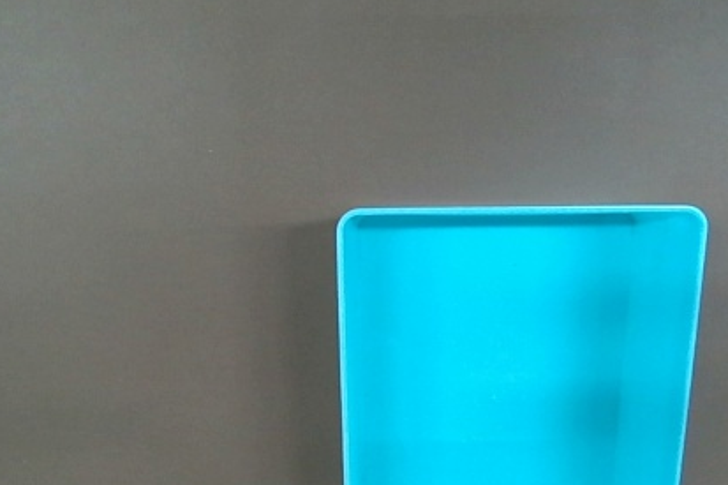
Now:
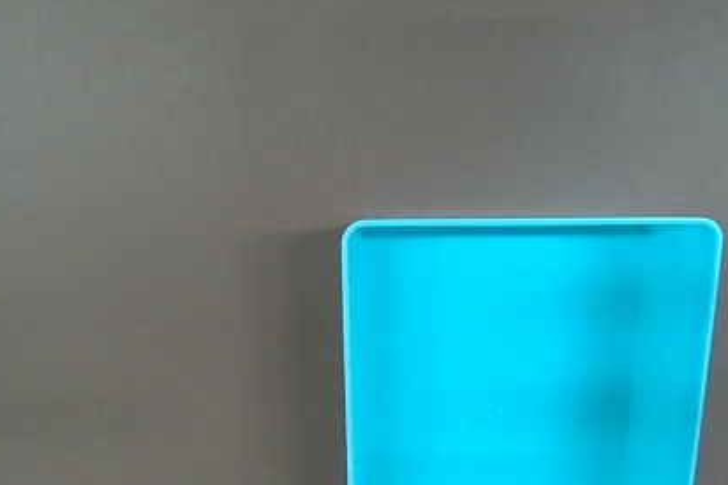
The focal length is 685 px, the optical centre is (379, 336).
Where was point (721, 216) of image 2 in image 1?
[707, 205]
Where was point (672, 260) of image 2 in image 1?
[660, 248]
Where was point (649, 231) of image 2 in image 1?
[638, 222]
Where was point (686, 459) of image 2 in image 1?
[674, 443]
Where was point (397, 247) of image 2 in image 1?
[391, 238]
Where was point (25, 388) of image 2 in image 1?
[27, 378]
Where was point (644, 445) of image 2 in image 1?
[634, 431]
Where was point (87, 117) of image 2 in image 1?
[88, 111]
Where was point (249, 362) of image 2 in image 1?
[247, 351]
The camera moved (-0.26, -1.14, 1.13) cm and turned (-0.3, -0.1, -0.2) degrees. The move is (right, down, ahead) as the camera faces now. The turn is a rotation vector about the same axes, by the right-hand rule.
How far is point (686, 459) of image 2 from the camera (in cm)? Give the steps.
Match in image 1: (674, 443)
Lens distortion: small
With the camera's turn undone = (674, 443) rotated by (0.3, 0.1, 0.2) degrees = (675, 440)
Shift in y = 440 - 459 = -19 px
Pixels from centre = 440 - 336 = 104 px
Depth = (focal length * move down - pixels from centre * move ahead) / shift = (685 * (-1.14) - 104 * 1.13) / (-19) = (-780.9 - 117.52) / (-19) = -898.42 / (-19) = 47.3 cm
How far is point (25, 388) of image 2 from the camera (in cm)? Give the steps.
Match in image 1: (27, 378)
Lens distortion: small
With the camera's turn undone = (27, 378) rotated by (0.3, 0.1, 0.2) degrees = (28, 373)
Shift in y = 373 - 388 = -15 px
Pixels from centre = 373 - 336 = 37 px
Depth = (focal length * move down - pixels from centre * move ahead) / shift = (685 * (-1.14) - 37 * 1.13) / (-15) = (-780.9 - 41.81) / (-15) = -822.71 / (-15) = 54.8 cm
